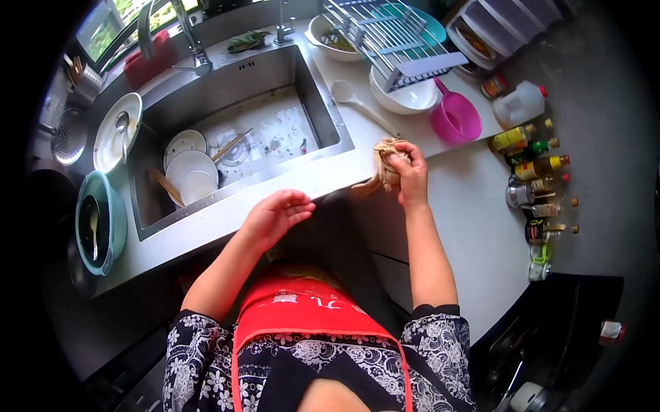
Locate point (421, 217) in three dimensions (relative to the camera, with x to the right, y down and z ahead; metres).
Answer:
(0.126, 0.023, 0.364)

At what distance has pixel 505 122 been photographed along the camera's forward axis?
0.572 m

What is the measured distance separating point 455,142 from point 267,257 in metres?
1.103

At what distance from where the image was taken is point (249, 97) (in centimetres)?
60.3

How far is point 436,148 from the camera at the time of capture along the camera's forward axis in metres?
0.511

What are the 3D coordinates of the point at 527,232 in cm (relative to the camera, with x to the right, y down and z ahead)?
(74.3, 11.8, 65.2)

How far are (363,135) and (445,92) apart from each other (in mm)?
259

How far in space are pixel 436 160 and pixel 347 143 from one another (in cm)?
32.8

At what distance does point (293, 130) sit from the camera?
2.077 ft

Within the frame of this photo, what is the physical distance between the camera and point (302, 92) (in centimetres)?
61.6

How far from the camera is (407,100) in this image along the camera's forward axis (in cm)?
48.7

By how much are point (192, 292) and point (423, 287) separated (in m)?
0.417

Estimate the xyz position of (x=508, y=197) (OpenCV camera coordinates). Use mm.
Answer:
(596, -28, 638)

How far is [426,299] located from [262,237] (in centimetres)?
30.5

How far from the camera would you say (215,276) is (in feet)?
0.924

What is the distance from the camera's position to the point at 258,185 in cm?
41.2

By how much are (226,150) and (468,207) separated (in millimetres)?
831

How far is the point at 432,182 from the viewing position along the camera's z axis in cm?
64.1
